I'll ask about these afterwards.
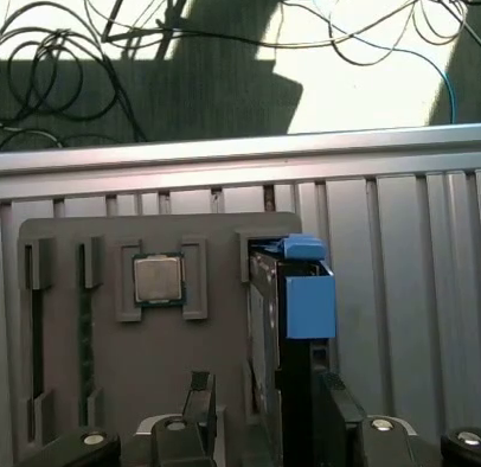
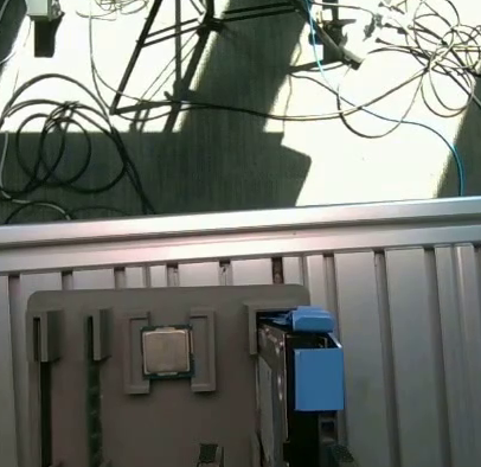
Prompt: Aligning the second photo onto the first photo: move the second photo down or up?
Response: up

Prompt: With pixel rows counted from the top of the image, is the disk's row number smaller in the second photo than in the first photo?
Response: no

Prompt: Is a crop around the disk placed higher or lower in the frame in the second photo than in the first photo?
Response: lower

